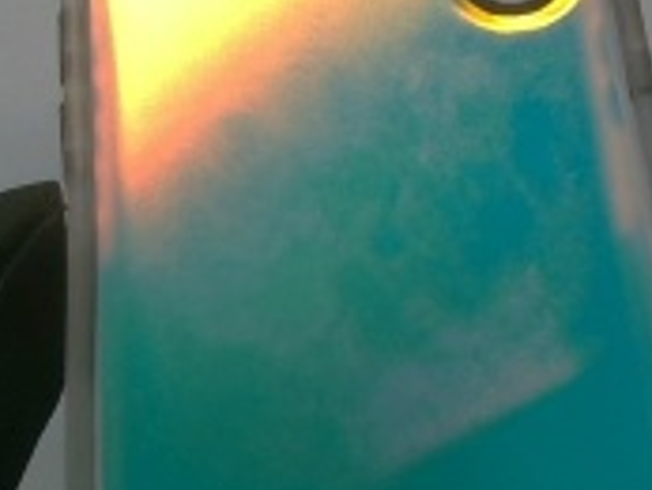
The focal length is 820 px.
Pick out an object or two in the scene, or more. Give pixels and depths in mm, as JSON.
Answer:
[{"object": "glossy phone case", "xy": [386, 295], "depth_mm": 86}]

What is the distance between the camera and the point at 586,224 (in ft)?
0.285

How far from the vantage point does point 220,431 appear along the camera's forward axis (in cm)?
8.3

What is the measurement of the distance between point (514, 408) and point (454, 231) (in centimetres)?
1.9

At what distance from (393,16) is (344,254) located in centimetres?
2.7

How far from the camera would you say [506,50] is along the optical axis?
89mm

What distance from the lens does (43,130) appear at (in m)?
0.230

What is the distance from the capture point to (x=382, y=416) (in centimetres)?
8.4

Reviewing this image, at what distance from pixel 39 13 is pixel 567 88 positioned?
21.4 centimetres

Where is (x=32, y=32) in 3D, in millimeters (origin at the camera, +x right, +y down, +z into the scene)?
(-93, -67, 251)

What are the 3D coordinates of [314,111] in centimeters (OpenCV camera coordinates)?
(-0.1, -1.5, 8.8)

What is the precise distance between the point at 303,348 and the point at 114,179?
27 mm

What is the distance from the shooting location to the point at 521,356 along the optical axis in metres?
0.085

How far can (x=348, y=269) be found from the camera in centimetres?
8.6

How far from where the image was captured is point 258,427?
0.083 meters
